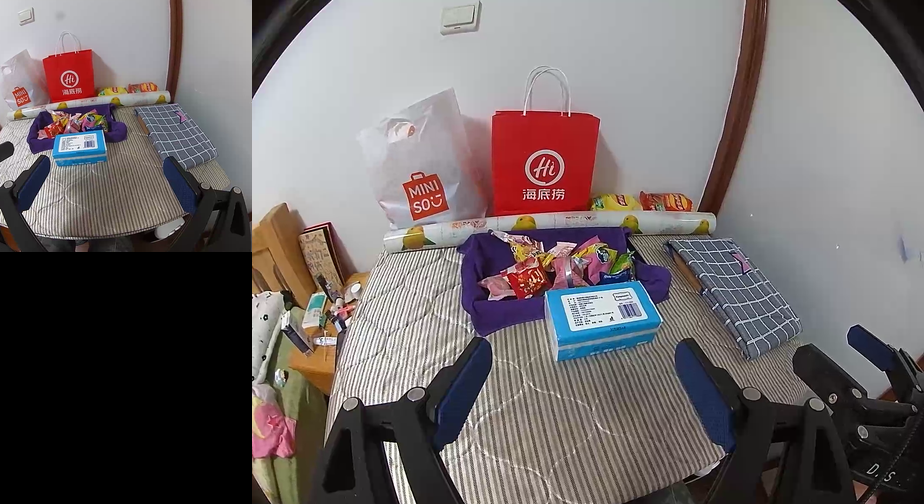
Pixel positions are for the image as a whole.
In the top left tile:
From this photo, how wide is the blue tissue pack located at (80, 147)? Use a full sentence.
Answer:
A gripper closing on the blue tissue pack located at (80, 147) needs an opening of about 9.8 cm.
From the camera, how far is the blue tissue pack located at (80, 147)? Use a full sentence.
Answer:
Seen from the camera, the blue tissue pack located at (80, 147) lies at a depth of 36.7 cm.
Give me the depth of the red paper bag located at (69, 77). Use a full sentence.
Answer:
Measured from the camera, the red paper bag located at (69, 77) is 58.0 cm away.
